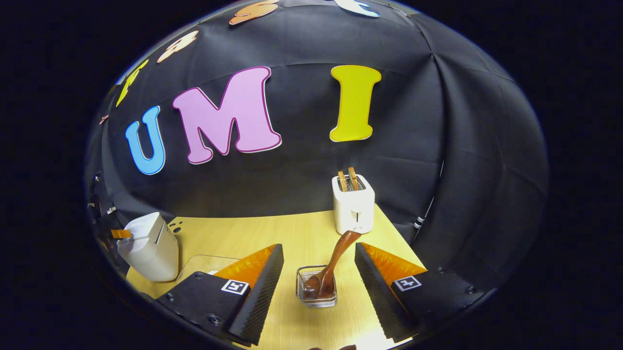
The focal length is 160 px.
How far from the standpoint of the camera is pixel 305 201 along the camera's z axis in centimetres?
61.4

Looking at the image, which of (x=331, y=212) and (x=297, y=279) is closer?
(x=297, y=279)

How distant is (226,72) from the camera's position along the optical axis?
0.31 m

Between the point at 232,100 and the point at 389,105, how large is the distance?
487mm

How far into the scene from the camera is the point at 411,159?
0.50m

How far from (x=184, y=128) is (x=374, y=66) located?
25.56 inches

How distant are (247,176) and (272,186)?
0.338 feet

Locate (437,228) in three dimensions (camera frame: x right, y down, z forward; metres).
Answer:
(0.480, 0.228, 0.419)

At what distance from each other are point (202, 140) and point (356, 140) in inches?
20.40

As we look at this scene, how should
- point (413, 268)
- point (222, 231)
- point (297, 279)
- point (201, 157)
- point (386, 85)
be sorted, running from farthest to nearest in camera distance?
point (222, 231) > point (201, 157) > point (386, 85) > point (297, 279) > point (413, 268)

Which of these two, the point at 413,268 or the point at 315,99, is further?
the point at 315,99

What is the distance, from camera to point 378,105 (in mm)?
426

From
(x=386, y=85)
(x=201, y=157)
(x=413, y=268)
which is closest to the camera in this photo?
(x=413, y=268)

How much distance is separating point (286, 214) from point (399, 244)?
46.2 cm

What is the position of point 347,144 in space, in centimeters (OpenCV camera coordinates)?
(12.0, -11.8, 50.9)

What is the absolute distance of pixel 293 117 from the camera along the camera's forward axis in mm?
431

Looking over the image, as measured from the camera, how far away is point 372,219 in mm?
445

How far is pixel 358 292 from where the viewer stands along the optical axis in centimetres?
24.9

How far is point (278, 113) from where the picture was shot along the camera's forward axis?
415 millimetres

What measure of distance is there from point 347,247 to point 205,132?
0.52 m

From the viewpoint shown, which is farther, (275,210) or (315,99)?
(275,210)

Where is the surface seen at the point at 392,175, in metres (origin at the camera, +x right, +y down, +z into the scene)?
(0.316, -0.002, 0.553)

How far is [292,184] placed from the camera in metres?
0.57
